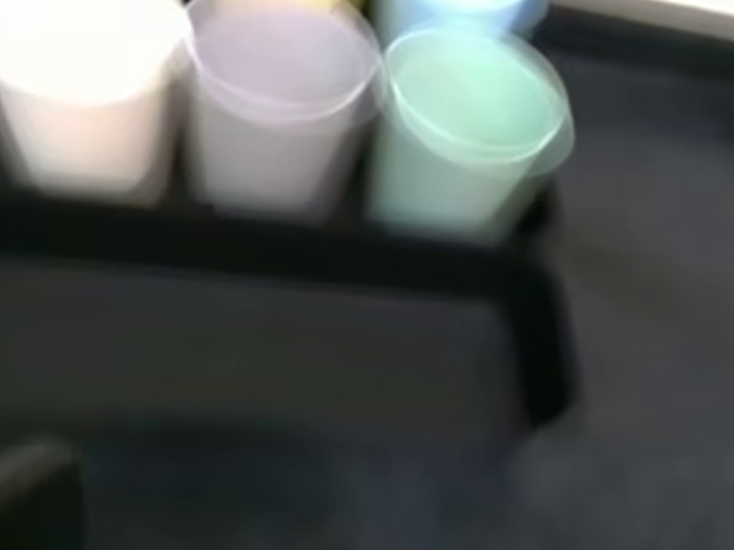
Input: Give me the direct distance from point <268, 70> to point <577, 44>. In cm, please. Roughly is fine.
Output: approx. 24 cm
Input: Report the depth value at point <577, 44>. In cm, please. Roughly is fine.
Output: approx. 52 cm
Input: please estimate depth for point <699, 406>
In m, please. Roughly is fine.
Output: approx. 0.38 m
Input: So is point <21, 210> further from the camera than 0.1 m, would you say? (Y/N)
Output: Y
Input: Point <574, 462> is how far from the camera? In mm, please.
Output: approx. 352 mm
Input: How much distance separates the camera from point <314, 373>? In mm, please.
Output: approx. 352 mm
